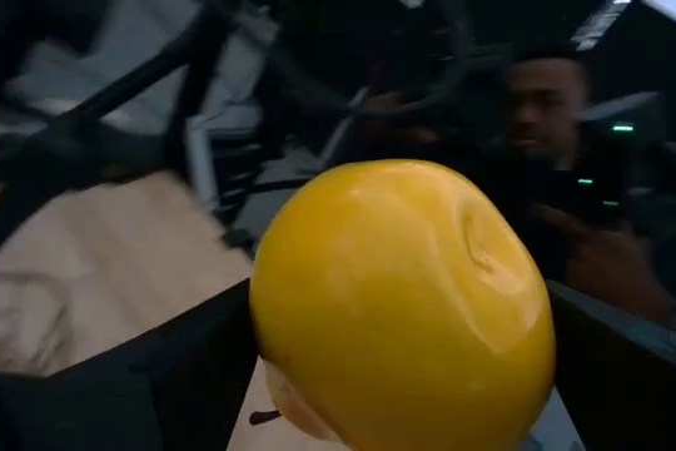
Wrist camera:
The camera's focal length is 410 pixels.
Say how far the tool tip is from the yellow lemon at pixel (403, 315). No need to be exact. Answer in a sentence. Right now, the yellow lemon at pixel (403, 315) is 0.03 m from the gripper tips.
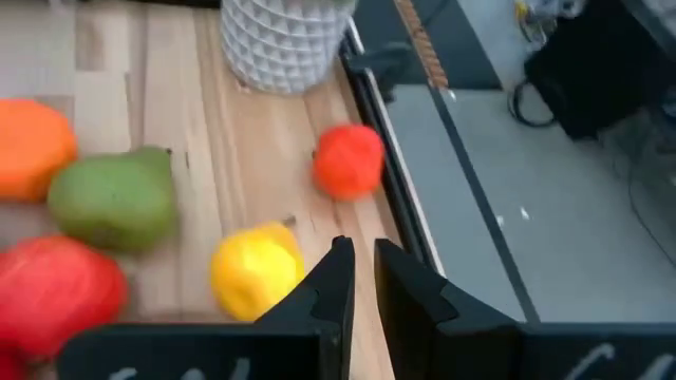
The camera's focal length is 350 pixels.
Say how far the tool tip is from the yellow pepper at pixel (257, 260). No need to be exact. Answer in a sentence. Right now, the yellow pepper at pixel (257, 260) is 0.16 m from the gripper tips.
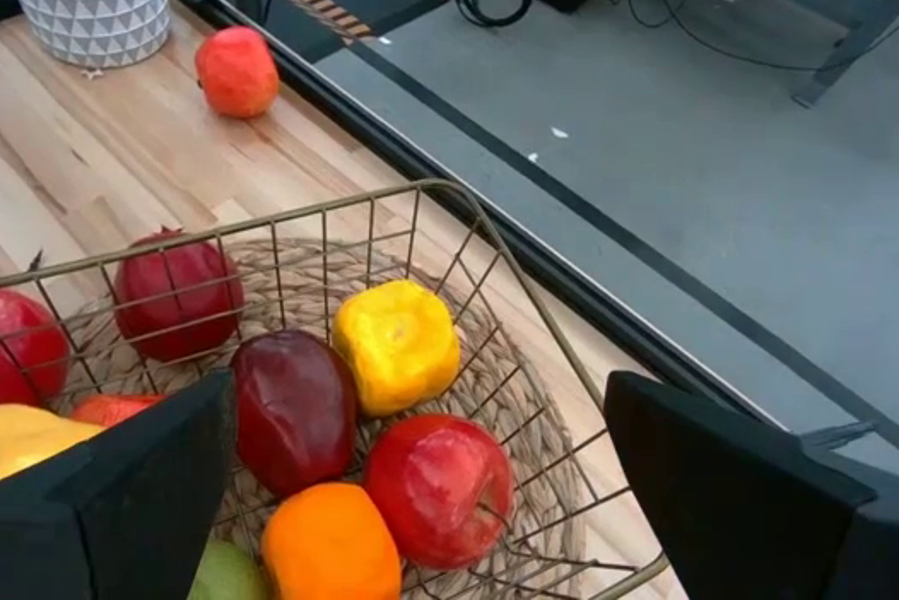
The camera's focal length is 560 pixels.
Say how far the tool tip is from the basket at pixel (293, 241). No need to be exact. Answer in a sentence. Right now, the basket at pixel (293, 241) is 0.35 m from the gripper tips.
